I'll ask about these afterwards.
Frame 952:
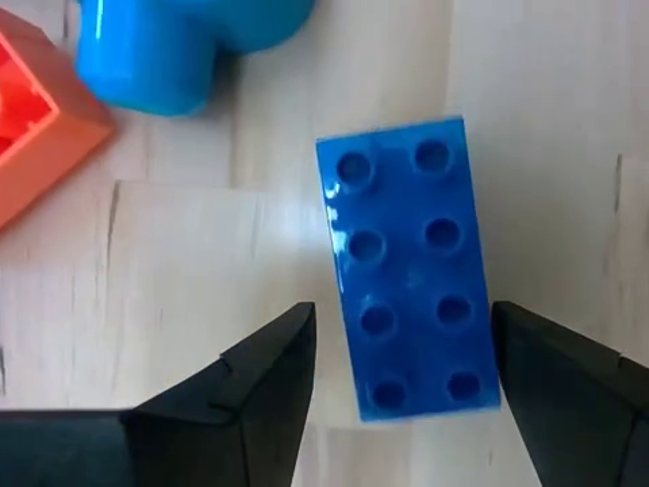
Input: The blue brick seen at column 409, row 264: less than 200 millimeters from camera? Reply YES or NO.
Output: YES
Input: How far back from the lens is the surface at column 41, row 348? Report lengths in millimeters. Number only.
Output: 130
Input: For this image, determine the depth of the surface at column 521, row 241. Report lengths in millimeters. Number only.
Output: 108
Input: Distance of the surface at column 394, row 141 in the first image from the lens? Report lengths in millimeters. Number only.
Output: 89
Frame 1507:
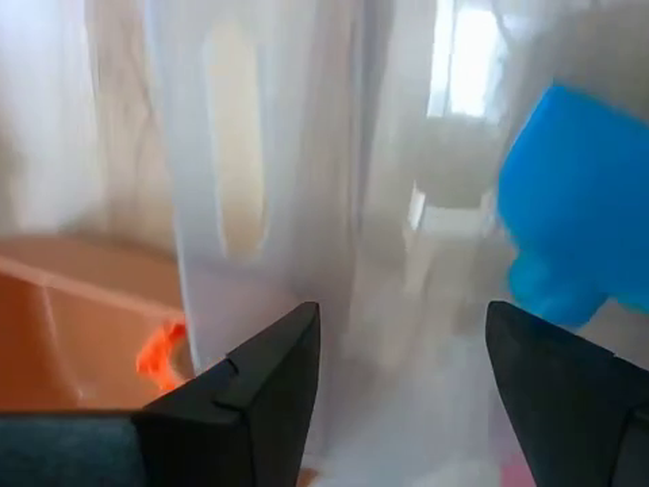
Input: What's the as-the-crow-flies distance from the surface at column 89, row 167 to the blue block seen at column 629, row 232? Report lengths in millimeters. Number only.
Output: 220
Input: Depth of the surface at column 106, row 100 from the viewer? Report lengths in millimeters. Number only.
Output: 197
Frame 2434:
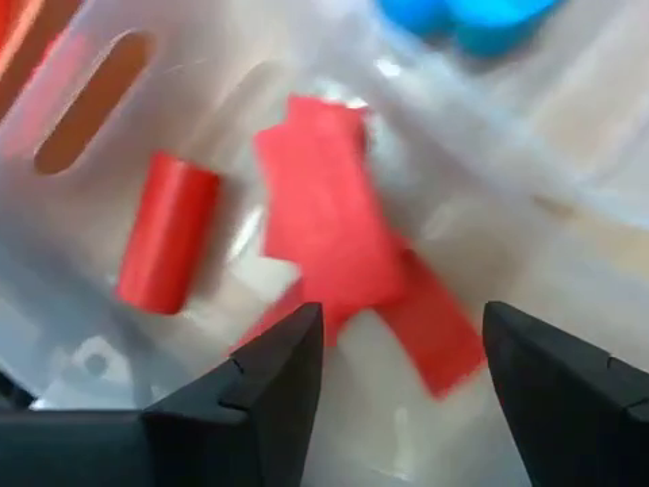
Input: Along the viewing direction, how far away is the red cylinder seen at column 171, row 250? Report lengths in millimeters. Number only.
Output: 196
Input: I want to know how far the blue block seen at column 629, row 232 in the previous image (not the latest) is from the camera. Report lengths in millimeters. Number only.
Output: 101
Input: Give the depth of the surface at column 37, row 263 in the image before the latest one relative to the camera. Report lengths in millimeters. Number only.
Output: 180
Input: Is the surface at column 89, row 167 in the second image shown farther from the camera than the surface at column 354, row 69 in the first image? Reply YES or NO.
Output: YES
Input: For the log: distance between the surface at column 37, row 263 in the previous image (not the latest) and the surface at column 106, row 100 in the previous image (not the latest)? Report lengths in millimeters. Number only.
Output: 74
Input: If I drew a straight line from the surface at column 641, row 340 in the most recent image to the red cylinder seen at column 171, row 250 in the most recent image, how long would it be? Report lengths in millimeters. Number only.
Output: 209
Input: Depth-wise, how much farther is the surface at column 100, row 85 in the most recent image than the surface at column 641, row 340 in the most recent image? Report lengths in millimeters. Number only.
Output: 33
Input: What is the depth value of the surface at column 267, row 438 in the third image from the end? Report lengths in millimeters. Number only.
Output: 72
